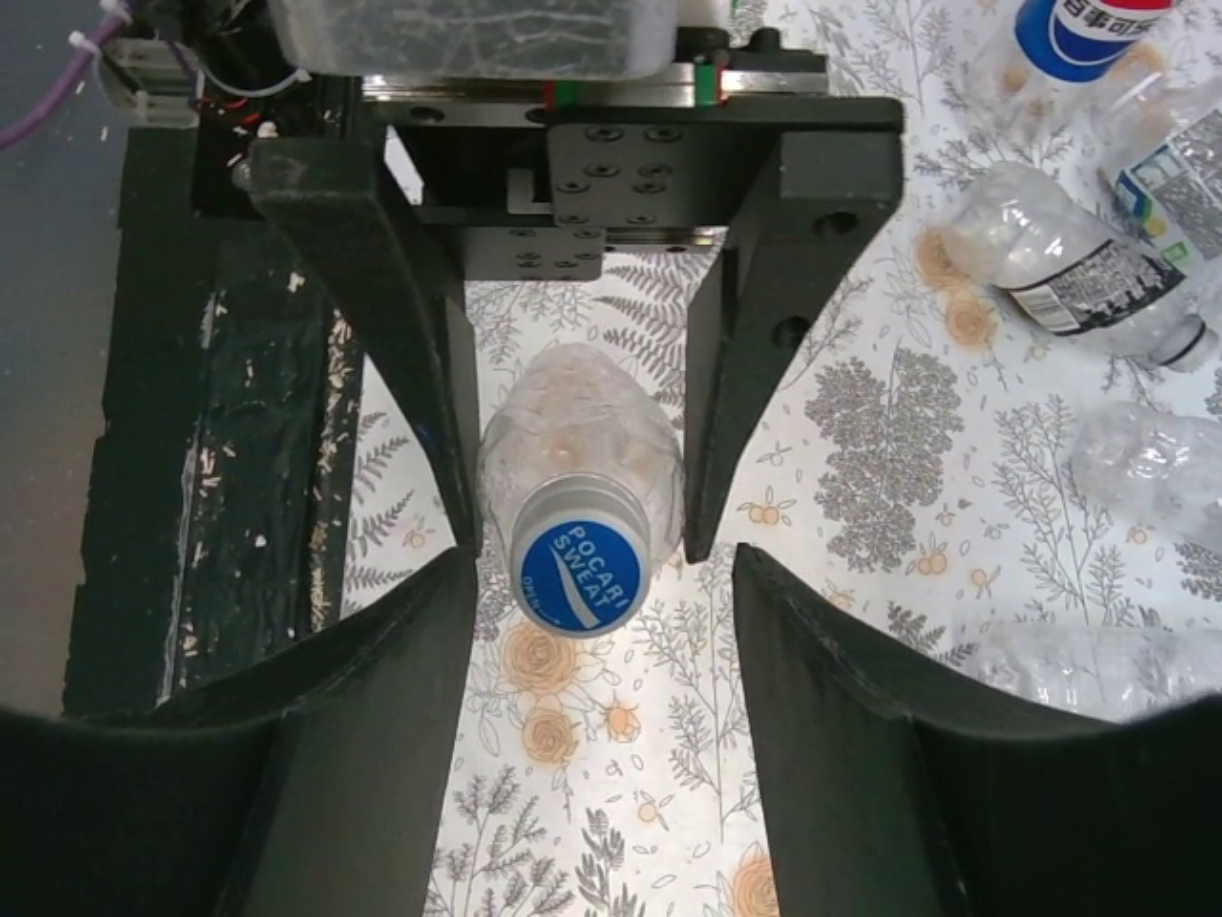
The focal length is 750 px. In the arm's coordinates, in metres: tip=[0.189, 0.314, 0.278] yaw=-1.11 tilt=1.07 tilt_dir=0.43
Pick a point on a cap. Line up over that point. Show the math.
Cap: pixel (579, 545)
Going straight down, the gripper lands at: (604, 564)
Offset right in the picture ~ -0.004 m
Offset up in the picture ~ 0.004 m
Picture right, in the arm's axes = (cos(yaw), sin(yaw)) = (cos(-1.11), sin(-1.11)) = (0.445, -0.896)
Picture up, in the arm's axes = (-sin(yaw), cos(yaw)) = (0.896, 0.445)
Move = offset right * picture right + offset up * picture up = -0.004 * (0.445, -0.896) + 0.004 * (0.896, 0.445) = (0.002, 0.005) m
New position = tip + move = (0.189, 0.314) + (0.002, 0.005) = (0.191, 0.319) m
Length of the move = sqrt(0.002**2 + 0.005**2) = 0.005 m
Lined up before the move (within 0.02 m)? 0.005 < 0.02, so yes
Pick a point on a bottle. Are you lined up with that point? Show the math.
Bottle: pixel (579, 453)
Going straight down, the gripper lands at: (604, 564)
Offset right in the picture ~ -0.005 m
Offset up in the picture ~ 0.030 m
Picture right, in the arm's axes = (cos(yaw), sin(yaw)) = (cos(-1.11), sin(-1.11)) = (0.445, -0.896)
Picture up, in the arm's axes = (-sin(yaw), cos(yaw)) = (0.896, 0.445)
Move = offset right * picture right + offset up * picture up = -0.005 * (0.445, -0.896) + 0.030 * (0.896, 0.445) = (0.025, 0.018) m
New position = tip + move = (0.189, 0.314) + (0.025, 0.018) = (0.214, 0.332) m
Length of the move = sqrt(0.025**2 + 0.018**2) = 0.031 m
Lined up (within 0.02 m)? 0.031 >= 0.02, so no
